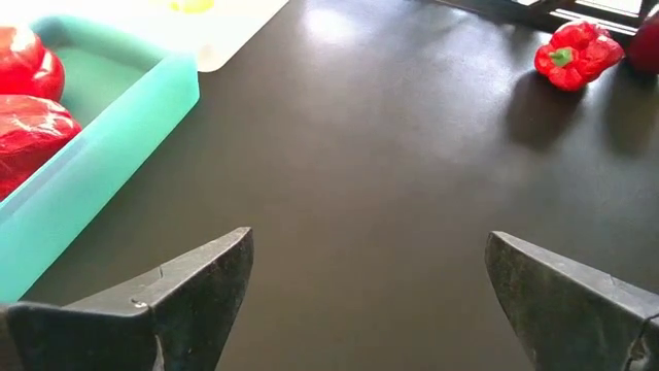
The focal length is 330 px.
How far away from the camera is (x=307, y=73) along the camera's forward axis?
354mm

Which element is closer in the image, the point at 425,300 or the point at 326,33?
the point at 425,300

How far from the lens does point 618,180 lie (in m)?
0.314

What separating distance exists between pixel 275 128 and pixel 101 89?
0.169 metres

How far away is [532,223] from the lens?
27.8 centimetres

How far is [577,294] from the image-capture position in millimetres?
68

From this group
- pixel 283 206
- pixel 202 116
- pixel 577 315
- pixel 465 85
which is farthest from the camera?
pixel 465 85

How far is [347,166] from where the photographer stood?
292 millimetres

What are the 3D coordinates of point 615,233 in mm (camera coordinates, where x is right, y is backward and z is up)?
(241, -281, -37)

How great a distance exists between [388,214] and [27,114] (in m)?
0.268

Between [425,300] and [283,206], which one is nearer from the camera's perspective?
[425,300]

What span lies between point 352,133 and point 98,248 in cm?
22.1

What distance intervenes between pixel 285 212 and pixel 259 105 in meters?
0.122

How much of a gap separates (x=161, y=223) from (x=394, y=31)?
346 millimetres

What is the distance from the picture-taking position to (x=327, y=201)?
271mm

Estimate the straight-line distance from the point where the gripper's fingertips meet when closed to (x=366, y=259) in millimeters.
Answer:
142

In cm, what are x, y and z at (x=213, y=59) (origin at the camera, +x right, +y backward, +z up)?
(-12.6, -35.2, 13.8)

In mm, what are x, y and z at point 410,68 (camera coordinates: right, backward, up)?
(88, -377, 137)

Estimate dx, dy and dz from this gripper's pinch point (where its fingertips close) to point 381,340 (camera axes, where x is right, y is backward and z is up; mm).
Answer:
(22, -107, -79)

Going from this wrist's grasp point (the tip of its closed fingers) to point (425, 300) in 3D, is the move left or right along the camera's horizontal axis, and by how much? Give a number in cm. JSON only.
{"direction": "right", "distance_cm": 5.5}

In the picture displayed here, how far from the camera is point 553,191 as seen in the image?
11.78 inches

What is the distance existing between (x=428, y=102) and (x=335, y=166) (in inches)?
5.27

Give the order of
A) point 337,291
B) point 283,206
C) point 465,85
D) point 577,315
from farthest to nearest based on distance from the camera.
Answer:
point 465,85
point 283,206
point 337,291
point 577,315

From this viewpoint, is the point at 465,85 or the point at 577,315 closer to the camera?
the point at 577,315

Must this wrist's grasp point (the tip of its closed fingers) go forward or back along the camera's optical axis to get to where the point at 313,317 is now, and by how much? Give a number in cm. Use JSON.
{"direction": "forward", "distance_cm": 11.1}

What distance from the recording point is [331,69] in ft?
1.189

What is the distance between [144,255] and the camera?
232 millimetres
